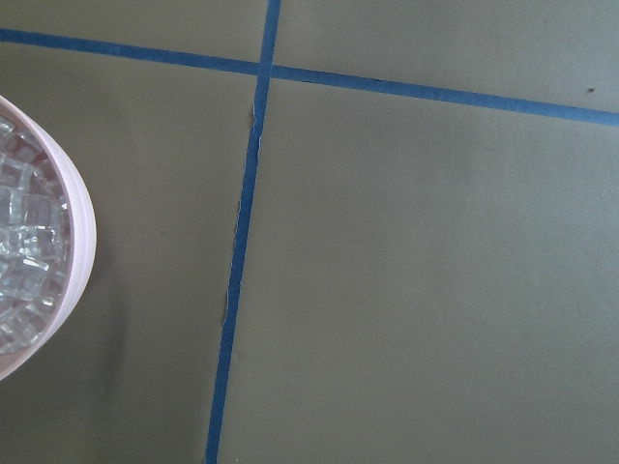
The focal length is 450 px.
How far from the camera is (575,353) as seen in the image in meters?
0.363

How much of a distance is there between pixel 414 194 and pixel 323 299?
11.1 cm

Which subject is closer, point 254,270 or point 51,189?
point 51,189

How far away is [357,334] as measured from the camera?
36.1cm

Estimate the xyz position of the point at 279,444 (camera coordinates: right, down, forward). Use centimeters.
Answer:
(-2.6, 17.3, 36.1)

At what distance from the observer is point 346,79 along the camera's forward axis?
357mm

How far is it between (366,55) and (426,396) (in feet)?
0.915

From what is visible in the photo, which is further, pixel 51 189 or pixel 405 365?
pixel 405 365

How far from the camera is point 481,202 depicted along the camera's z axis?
36.0cm

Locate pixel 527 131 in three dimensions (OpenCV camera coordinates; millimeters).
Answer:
(174, -79, 359)

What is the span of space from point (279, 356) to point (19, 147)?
24.5 centimetres

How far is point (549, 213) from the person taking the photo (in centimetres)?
36.0

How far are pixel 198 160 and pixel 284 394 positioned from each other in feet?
0.658

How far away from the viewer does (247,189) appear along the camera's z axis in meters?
0.358

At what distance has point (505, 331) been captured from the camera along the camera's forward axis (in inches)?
14.25

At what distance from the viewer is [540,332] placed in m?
0.362

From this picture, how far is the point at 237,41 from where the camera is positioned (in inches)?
14.02

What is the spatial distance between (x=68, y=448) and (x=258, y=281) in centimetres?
20.5

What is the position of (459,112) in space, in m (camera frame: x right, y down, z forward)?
(0.120, -0.095, 0.358)

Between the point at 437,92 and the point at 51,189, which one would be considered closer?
the point at 51,189

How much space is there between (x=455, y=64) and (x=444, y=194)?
0.343 ft
